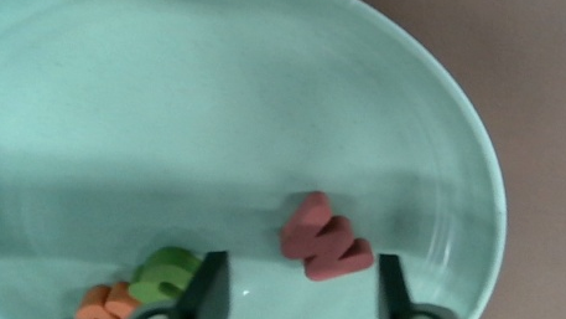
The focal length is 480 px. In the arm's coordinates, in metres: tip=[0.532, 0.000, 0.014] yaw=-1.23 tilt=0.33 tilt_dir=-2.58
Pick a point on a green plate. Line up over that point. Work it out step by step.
Green plate: at (187, 91)
Spot straight below the gripper: (305, 267)
Error right in the image ≈ -0.033 m
Error up in the image ≈ 0.067 m
Image right, in the arm's axes = (cos(yaw), sin(yaw)) = (cos(-1.23), sin(-1.23)) = (0.334, -0.942)
Image up, in the arm's axes = (-sin(yaw), cos(yaw)) = (0.942, 0.334)
Move = error right · image right + error up · image up = -0.033 · (0.334, -0.942) + 0.067 · (0.942, 0.334) = (0.052, 0.053) m
Target = tip + move = (0.532, 0.000) + (0.052, 0.053) = (0.584, 0.053) m
Distance to move = √(0.052² + 0.053²) = 0.074 m
Lined up before moving (within 0.02 m)? 0.074 ≥ 0.02, so no
